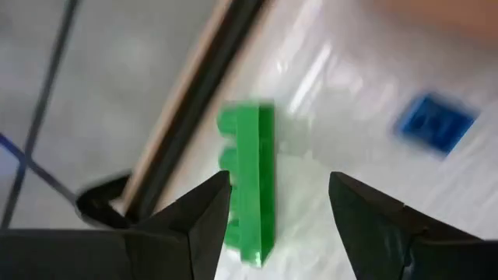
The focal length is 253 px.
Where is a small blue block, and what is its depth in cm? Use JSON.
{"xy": [434, 123], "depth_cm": 16.1}
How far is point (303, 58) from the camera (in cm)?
19.8
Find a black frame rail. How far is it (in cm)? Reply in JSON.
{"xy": [186, 109], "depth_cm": 22.8}
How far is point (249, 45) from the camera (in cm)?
20.9
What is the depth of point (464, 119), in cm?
15.5
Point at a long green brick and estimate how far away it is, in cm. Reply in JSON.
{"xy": [253, 183], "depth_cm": 19.9}
